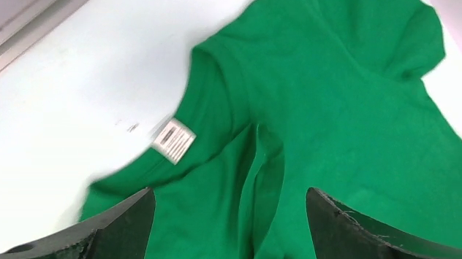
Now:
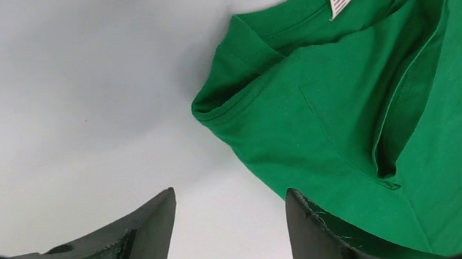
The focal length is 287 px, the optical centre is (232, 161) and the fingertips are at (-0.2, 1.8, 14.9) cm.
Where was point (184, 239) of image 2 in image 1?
out of view
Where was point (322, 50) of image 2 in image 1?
[172, 186]
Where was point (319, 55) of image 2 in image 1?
[171, 189]
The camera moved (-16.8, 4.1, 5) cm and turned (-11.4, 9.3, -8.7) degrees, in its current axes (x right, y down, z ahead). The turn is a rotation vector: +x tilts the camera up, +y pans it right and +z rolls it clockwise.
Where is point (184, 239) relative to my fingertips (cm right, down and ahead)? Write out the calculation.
Match in image 1: out of view, so can't triangulate
Depth ≈ 22.1 cm
Right of the camera = (x − centre x) × depth / focal length = (184 − 232) × 22.1 / 287 = -3.7 cm
Down from the camera = (y − centre y) × depth / focal length = (239 − 161) × 22.1 / 287 = 6.0 cm
From the fingertips = (right, down, depth) − fingertips = (-3.7, 6.0, 22.1) − (-0.2, 1.8, 14.9) = (-3.5, 4.2, 7.2) cm
If I closed now, would that point be between the fingertips? no
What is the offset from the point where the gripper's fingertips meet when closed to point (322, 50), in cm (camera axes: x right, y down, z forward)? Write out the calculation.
Match in image 1: (172, 186)
Lens distortion: small
Corrected for the turn = (172, 186) rotated by (11.4, -9.3, 8.7) degrees = (122, 115)
Parallax in x = 122 − 322 = -200 px
Pixels from centre = 122 − 232 = -110 px
Depth = (focal length × move right − pixels from centre × move ahead) / parallax = (287 × (-16.8) − (-110) × 5) / (-200) = (-4821.6 − (-550)) / (-200) = -4271.6 / (-200) = 21.4 cm
Right of the camera = (x − centre x) × depth / focal length = (322 − 232) × 21.4 / 287 = 6.7 cm
Down from the camera = (y − centre y) × depth / focal length = (50 − 161) × 21.4 / 287 = -8.3 cm
From the fingertips = (right, down, depth) − fingertips = (6.7, -8.3, 21.4) − (-0.2, 1.8, 14.9) = (6.9, -10.1, 6.5) cm
If I closed now, would that point be between the fingertips? no
